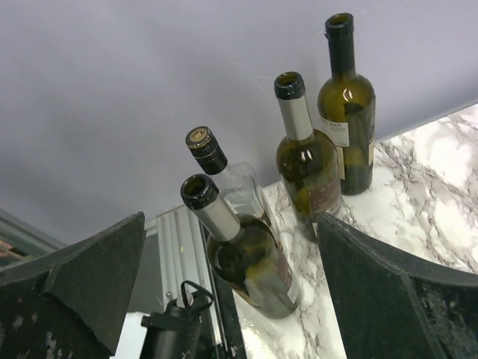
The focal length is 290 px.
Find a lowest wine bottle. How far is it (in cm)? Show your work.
Location: (244, 257)
Endpoints: (214, 270), (263, 222)
Span in pixels = √((263 - 214)² + (270 - 222)²) = 69 px
True span ≈ 7.1 cm
Depth = focal length × true span / span in pixels = 290 × 7.1 / 69 = 29.8 cm
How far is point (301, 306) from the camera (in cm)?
42.7
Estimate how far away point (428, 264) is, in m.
0.081
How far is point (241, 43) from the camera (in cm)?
40.3
